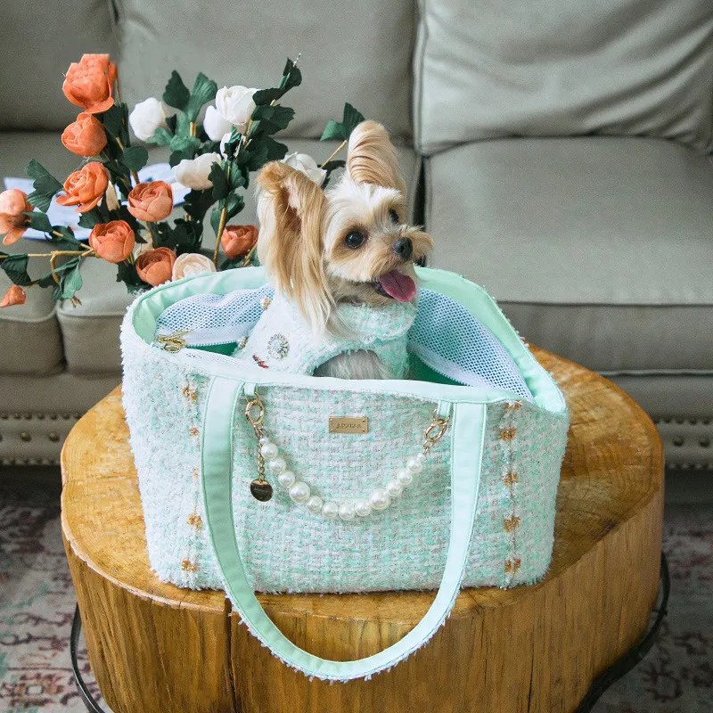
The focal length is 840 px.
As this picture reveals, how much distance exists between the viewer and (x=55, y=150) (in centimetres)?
199

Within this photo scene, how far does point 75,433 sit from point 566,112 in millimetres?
1370

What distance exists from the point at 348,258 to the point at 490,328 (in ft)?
0.71

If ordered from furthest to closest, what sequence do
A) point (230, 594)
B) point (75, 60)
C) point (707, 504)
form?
1. point (75, 60)
2. point (707, 504)
3. point (230, 594)

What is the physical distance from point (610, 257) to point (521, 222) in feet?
0.62

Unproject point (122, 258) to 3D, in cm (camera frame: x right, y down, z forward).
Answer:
(-29, -12, 105)

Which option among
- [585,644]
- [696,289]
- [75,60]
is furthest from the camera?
[75,60]

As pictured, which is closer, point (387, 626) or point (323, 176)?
point (387, 626)

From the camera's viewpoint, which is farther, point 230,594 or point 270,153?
point 270,153

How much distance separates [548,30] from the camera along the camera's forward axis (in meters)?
1.93

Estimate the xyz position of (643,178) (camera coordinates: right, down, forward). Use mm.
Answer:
(602, -374, 1769)

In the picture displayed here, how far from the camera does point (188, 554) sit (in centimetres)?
88

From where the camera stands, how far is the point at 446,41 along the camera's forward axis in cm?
199

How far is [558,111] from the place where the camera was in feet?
6.44

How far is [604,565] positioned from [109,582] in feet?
1.81

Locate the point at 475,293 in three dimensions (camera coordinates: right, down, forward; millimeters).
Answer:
(153, -81, 1082)

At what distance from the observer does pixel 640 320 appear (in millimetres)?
1435

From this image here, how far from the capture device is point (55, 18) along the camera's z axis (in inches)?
80.3

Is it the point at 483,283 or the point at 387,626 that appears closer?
the point at 387,626

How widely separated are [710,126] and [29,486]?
5.76 feet

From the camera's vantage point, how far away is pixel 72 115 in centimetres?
211

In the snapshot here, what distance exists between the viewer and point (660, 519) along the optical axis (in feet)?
3.49

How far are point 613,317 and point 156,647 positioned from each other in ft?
3.01
